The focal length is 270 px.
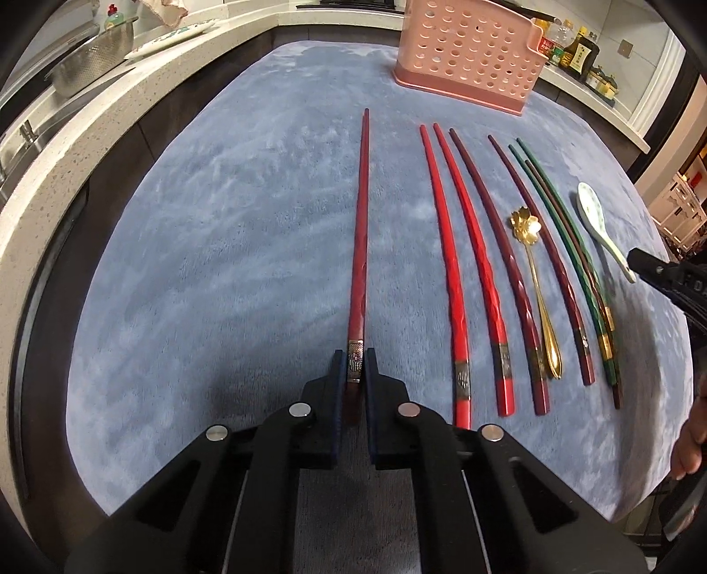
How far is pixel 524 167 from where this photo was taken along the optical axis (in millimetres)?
205

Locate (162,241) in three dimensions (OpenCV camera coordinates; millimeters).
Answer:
(-125, -29, 144)

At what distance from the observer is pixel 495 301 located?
0.14 m

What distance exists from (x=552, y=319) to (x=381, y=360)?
0.12 m

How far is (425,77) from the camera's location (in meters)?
0.24

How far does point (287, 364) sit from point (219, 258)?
0.236 feet

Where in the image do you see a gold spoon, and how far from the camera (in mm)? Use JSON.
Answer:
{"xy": [537, 283], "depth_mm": 151}

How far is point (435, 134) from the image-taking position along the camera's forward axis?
8.25 inches

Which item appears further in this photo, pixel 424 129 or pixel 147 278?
pixel 424 129

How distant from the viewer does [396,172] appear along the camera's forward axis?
7.06 inches

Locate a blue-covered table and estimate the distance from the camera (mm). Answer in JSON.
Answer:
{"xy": [221, 247], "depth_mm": 144}

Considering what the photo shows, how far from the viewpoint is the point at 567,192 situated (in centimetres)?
20.2

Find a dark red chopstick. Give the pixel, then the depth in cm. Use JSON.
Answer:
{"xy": [360, 230], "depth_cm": 15.5}

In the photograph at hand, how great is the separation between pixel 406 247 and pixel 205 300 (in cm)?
11.6

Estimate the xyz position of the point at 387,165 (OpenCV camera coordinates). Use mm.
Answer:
(24, -87, 182)

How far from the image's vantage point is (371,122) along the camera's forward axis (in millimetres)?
208

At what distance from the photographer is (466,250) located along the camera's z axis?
6.12 inches

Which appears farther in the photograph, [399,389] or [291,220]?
[291,220]

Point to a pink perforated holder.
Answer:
(469,53)

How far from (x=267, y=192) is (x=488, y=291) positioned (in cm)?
14.9
